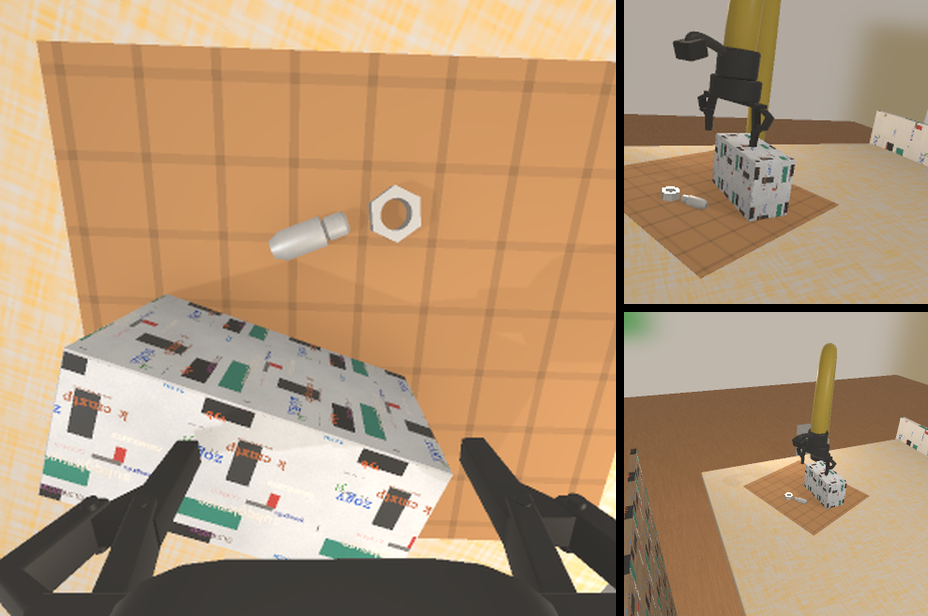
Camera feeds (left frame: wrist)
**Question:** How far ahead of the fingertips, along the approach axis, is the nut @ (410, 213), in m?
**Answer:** approx. 0.09 metres

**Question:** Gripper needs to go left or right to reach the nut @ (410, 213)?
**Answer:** right

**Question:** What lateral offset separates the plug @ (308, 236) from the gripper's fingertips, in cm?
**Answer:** left 1 centimetre

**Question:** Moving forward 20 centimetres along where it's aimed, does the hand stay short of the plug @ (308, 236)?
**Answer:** no

